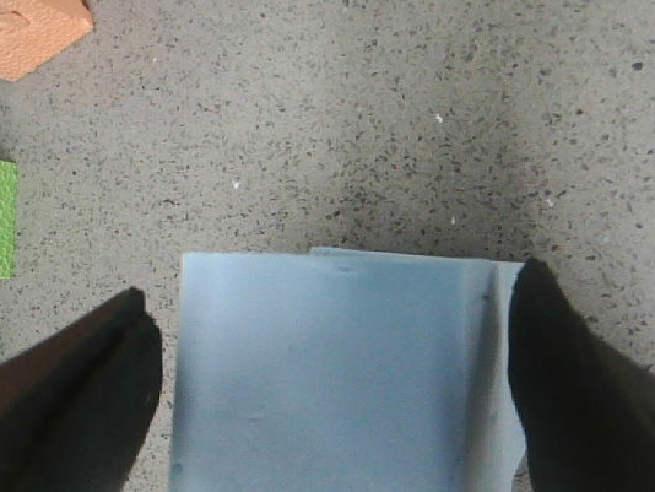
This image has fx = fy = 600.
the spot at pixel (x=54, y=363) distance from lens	8.1 centimetres
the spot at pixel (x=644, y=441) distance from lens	7.2 centimetres
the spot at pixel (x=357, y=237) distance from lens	23.4 centimetres
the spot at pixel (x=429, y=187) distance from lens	22.3 centimetres
